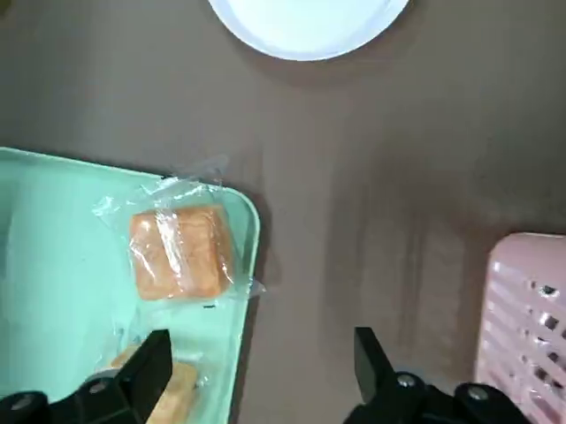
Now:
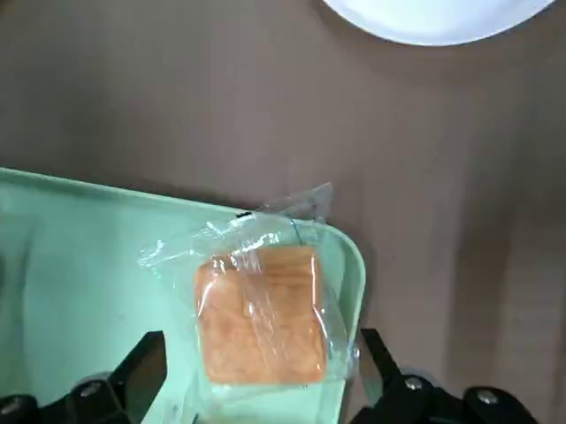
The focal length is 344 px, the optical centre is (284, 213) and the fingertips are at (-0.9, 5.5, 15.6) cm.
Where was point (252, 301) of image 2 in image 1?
[167, 237]
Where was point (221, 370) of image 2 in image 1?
[148, 289]
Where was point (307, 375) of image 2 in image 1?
[207, 291]
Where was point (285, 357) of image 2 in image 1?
[191, 278]
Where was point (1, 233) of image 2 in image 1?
out of view
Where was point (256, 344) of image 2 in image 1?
[171, 270]
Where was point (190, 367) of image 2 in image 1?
[134, 297]
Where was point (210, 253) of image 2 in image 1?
[141, 206]
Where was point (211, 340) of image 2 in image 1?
[141, 268]
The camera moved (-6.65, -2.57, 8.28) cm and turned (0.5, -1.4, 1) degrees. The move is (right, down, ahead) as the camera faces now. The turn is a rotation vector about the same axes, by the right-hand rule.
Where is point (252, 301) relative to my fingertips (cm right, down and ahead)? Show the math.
Match in image 1: (167, 237)
Lens distortion: small
Without the rotation = (167, 237) rotated by (-0.5, 1.4, -1) degrees = (177, 242)
Parallax in x = 177 − 252 = -75 px
Pixels from centre = 177 − 284 = -107 px
Depth = (focal length × move right − pixels from centre × move ahead) ÷ parallax = (344 × (-6.65) − (-107) × 8.28) ÷ (-75) = (-2287.6 − (-885.96)) ÷ (-75) = -1401.64 ÷ (-75) = 18.7 cm
Right of the camera = (x − centre x) × depth ÷ focal length = (252 − 284) × 18.7 ÷ 344 = -1.7 cm
Down from the camera = (y − centre y) × depth ÷ focal length = (301 − 213) × 18.7 ÷ 344 = 4.8 cm
Offset = (right, down, depth) − fingertips = (-1.7, 4.8, 18.7) − (-0.9, 5.5, 15.6) = (-0.8, -0.7, 3.1) cm
Between the fingers? no
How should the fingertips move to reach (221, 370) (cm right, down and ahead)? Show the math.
Match in image 1: (148, 289)
Lens distortion: small
Without the rotation = (148, 289) rotated by (-0.5, 1.4, -1) degrees = (159, 294)
Parallax in y = 294 − 370 = -76 px
Pixels from centre = 294 − 213 = 81 px
Depth = (focal length × move down − pixels from centre × move ahead) ÷ parallax = (344 × (-2.57) − 81 × 8.28) ÷ (-76) = (-884.08 − 670.68) ÷ (-76) = -1554.76 ÷ (-76) = 20.5 cm
Right of the camera ≈ -3.8 cm
Down from the camera ≈ 9.5 cm
Offset = (right, down, depth) − fingertips = (-3.8, 9.5, 20.5) − (-0.9, 5.5, 15.6) = (-2.9, 4.0, 4.9) cm
Between the fingers? no
